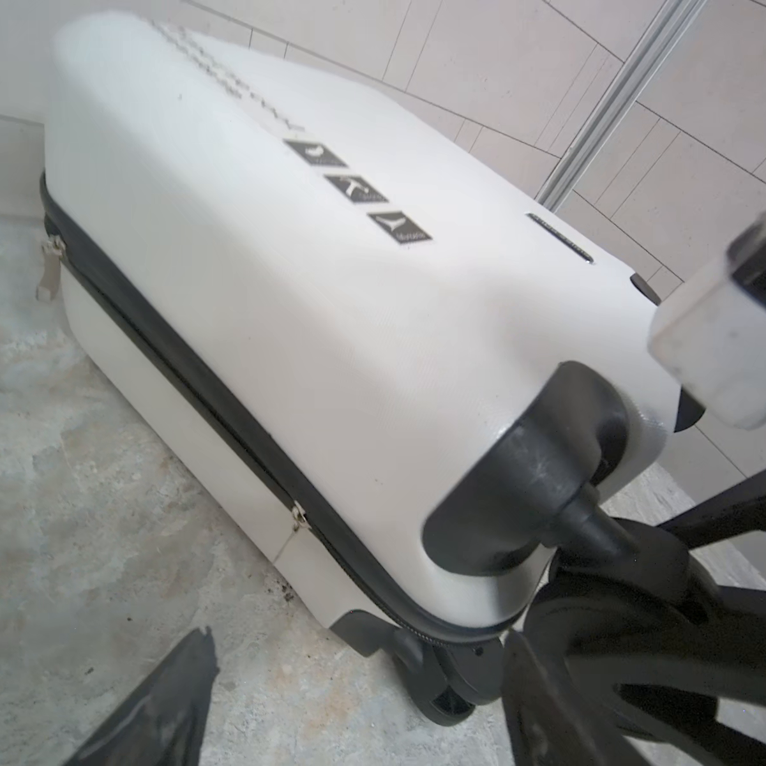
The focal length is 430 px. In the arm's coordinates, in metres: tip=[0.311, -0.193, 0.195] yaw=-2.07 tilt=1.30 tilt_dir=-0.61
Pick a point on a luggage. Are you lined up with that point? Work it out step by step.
Luggage: pixel (369, 339)
Going straight down, the gripper lands: below the image
Error right in the image ≈ 0.000 m
Error up in the image ≈ 0.089 m
Image right, in the arm's axes = (cos(yaw), sin(yaw)) = (cos(-2.07), sin(-2.07)) = (-0.479, -0.878)
Image up, in the arm's axes = (-sin(yaw), cos(yaw)) = (0.878, -0.479)
Move = error right × image right + error up × image up = 0.000 × (-0.479, -0.878) + 0.089 × (0.878, -0.479) = (0.078, -0.043) m
Target = tip + move = (0.311, -0.193) + (0.078, -0.043) = (0.389, -0.236) m
Length of the move = √(0.078² + (-0.043)²) = 0.089 m
Lined up (within 0.02 m)? 0.089 ≥ 0.02, so no
